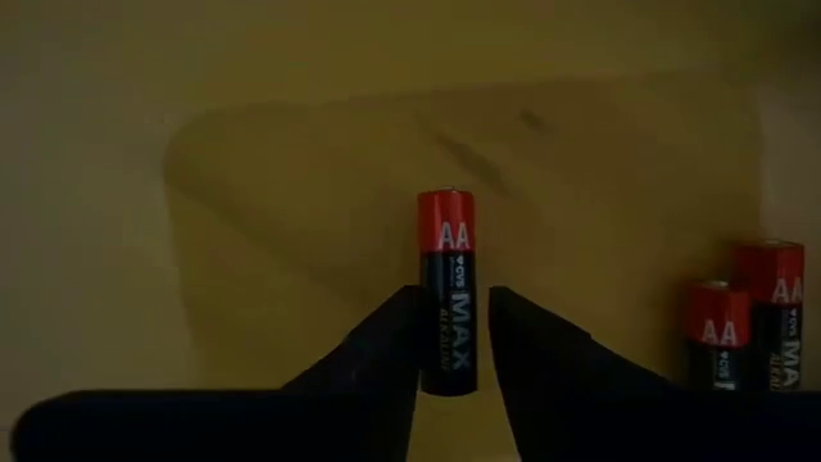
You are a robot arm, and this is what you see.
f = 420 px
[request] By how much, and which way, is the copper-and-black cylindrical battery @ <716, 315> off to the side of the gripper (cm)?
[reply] right by 7.1
